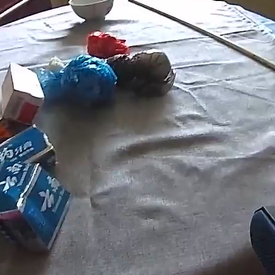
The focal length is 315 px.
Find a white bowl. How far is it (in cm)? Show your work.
Location: (93, 5)
Edges: (70, 6), (112, 6)
Span in the image = 112 - 70 = 42 px
True span ~ 10.3 cm
Distance from the camera = focal length * true span / span in the image = 315 * 10.3 / 42 = 77.2 cm
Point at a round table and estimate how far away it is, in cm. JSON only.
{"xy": [190, 163], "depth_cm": 34.0}
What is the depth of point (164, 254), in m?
0.253
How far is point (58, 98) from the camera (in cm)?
48.0
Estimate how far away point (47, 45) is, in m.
0.675
